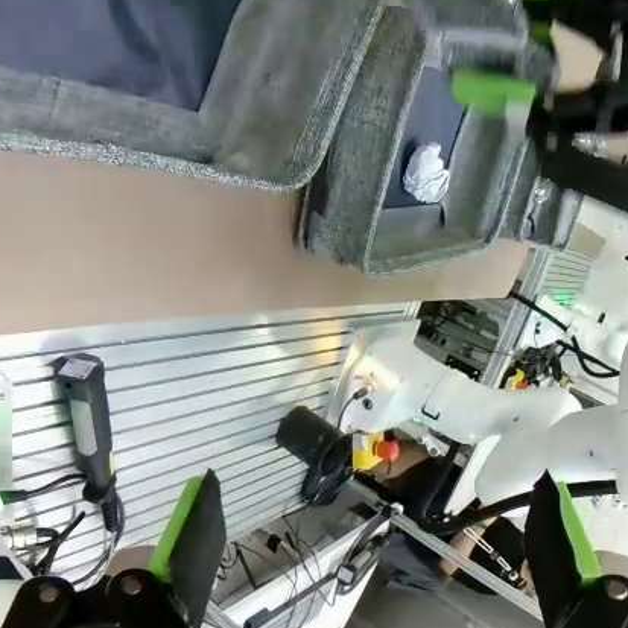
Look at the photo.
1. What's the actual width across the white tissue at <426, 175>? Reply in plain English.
That'd be about 45 mm.
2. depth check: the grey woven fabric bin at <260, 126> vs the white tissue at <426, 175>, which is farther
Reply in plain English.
The white tissue sits farther back.
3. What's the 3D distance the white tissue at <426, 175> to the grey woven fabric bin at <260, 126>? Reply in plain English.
My estimate is 244 mm.
